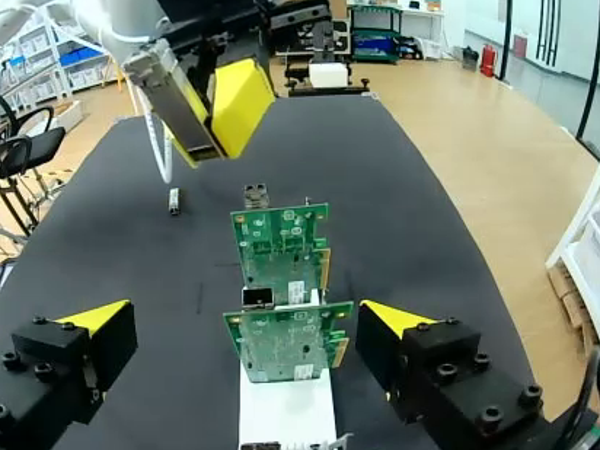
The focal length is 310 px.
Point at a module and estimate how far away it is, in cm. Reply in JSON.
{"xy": [284, 259], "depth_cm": 23.3}
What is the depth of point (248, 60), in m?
0.124
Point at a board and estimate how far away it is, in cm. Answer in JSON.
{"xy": [294, 342], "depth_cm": 16.7}
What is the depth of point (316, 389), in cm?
22.6
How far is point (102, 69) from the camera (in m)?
3.634
